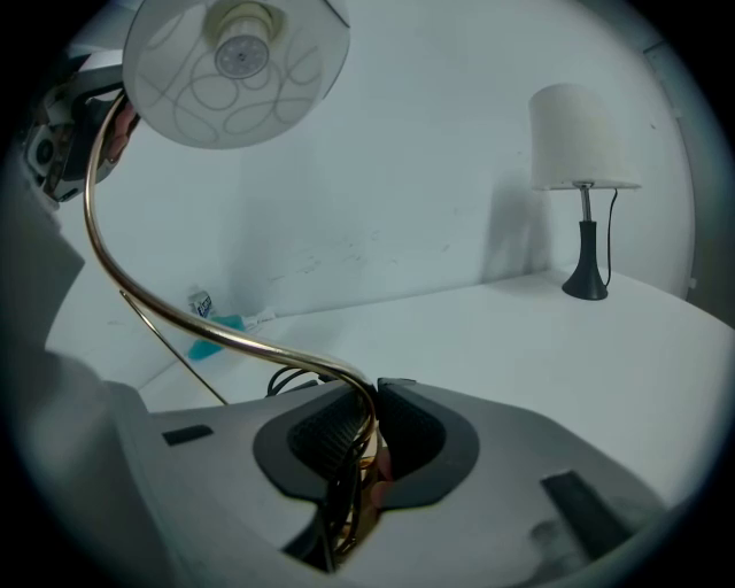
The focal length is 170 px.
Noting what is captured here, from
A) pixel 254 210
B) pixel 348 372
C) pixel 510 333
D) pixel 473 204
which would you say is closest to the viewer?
pixel 348 372

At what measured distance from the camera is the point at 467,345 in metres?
0.205

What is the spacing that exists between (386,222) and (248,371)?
41.2 centimetres

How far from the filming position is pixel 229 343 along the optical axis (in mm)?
63

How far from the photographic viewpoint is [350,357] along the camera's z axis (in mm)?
245

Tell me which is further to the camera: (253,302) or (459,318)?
(253,302)

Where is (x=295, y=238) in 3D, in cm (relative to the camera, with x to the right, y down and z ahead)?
(-19.1, -14.4, 42.4)

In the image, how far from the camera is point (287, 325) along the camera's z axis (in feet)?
1.403

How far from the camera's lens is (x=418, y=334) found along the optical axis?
0.260m

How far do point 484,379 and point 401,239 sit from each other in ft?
1.061

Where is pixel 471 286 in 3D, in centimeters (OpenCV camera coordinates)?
(24.6, -1.6, 38.0)

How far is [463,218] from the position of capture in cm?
35.0

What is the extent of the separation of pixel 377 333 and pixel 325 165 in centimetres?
39.9

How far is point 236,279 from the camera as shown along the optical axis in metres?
0.497

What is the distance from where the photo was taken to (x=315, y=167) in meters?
0.360

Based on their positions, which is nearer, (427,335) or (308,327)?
(427,335)

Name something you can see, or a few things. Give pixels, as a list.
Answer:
- dark cord (333, 505)

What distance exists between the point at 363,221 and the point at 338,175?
12.8 centimetres
